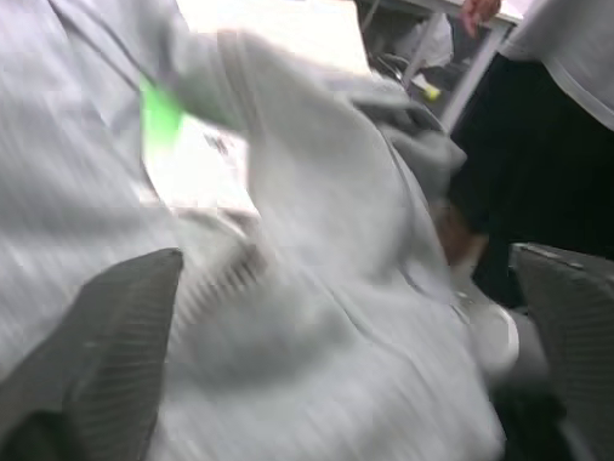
[request] Along the viewing direction, how far away is the person at pixel (x=600, y=46)?
A) 60 in B) 30 in
[reply] B)
[request] What's the depth to point (x=585, y=353) in inches? Round it.
[reply] 3 in
[request] Tell me how far into the scene point (x=533, y=289) sits, measured from the camera.
A) 31 in B) 8 in C) 15 in D) 4 in
[reply] D)
[request] what depth is point (x=169, y=272) at
A) 2 in B) 4 in
[reply] B)
[request] Point (x=566, y=294) and point (x=335, y=51): which is further from the camera?
A) point (x=566, y=294) B) point (x=335, y=51)
[reply] B)
[request] is the camera less than 5.3 in away from point (x=575, y=313)
A) Yes B) No
[reply] A)
